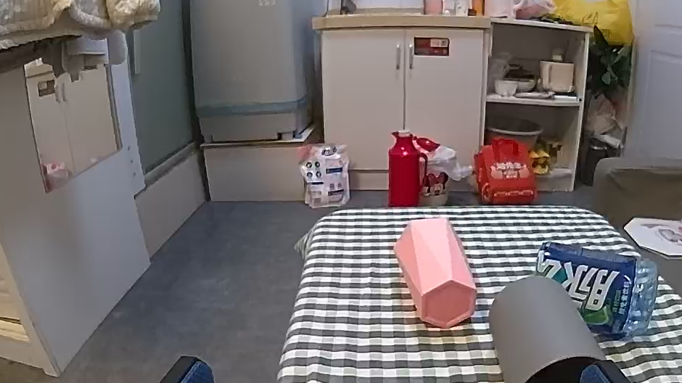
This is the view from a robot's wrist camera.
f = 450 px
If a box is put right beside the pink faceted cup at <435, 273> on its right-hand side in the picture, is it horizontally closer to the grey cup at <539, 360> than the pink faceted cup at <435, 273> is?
yes
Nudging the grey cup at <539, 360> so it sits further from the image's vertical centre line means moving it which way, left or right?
right
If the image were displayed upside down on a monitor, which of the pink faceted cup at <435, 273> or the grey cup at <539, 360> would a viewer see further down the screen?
the pink faceted cup
